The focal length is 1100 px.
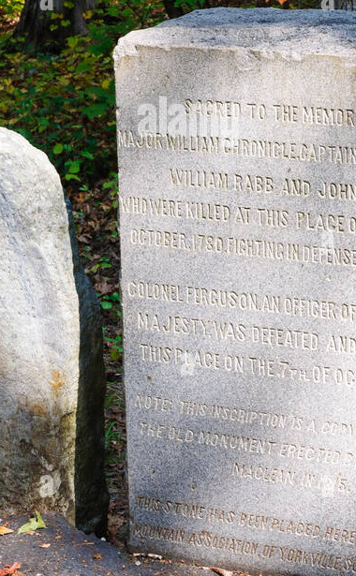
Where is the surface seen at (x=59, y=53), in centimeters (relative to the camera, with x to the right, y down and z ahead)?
(-115, -226, 1052)

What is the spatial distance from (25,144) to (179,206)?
66cm

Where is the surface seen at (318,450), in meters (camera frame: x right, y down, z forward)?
(0.50, 0.57, 3.99)

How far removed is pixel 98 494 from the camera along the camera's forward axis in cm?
467

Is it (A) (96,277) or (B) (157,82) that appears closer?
(B) (157,82)

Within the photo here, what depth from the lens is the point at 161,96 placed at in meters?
3.93

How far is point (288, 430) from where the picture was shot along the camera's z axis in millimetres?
4022

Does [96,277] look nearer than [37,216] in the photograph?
No

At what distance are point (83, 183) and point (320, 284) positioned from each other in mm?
4640

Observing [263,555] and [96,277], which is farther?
[96,277]

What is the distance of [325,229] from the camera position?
3.77 meters

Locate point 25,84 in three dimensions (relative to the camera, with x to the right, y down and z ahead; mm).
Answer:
(-1376, -1830, 9849)

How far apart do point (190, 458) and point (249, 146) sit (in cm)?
122

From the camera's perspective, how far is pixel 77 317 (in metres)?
4.29

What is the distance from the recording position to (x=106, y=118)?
880cm

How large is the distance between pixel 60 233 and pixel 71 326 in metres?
0.36

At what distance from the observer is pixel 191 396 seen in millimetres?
4175

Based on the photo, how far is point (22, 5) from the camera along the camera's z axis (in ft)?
41.8

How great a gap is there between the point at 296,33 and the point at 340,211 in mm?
637

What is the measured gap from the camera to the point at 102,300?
23.0ft

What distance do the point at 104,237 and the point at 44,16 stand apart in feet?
12.4
